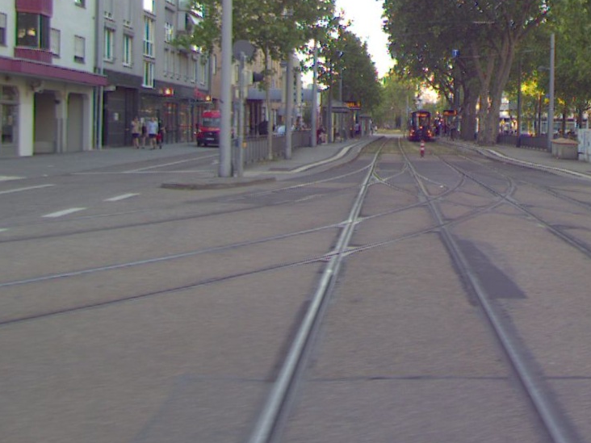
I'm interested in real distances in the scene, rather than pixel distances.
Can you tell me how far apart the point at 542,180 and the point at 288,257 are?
1442 cm

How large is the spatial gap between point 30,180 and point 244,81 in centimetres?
604

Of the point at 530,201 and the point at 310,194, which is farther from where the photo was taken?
the point at 310,194

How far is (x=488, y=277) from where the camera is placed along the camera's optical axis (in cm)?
812

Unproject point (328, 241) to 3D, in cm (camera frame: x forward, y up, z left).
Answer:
(1076, -25, -47)

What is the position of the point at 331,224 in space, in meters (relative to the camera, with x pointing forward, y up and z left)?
(12.35, -0.04, -0.58)

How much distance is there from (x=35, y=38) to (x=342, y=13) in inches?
1007

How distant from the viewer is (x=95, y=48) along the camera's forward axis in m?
45.3

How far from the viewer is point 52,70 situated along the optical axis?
36.6 m

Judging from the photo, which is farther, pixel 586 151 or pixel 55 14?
pixel 55 14

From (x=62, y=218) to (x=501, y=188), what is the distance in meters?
10.6

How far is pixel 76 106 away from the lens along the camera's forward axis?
1759 inches

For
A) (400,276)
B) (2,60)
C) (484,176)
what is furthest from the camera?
(2,60)

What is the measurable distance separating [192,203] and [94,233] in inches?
161

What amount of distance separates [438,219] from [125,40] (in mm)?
41069

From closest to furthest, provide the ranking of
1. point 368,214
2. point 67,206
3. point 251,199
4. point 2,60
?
1. point 368,214
2. point 67,206
3. point 251,199
4. point 2,60

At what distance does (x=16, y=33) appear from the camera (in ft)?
117

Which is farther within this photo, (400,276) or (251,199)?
(251,199)

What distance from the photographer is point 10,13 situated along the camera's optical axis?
1390 inches

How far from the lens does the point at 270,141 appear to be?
35860 millimetres

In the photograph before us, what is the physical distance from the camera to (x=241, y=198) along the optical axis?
16233 millimetres

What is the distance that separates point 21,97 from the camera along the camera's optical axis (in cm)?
3681

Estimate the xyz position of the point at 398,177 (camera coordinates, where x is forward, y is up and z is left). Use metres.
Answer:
(22.46, 1.19, -2.94)
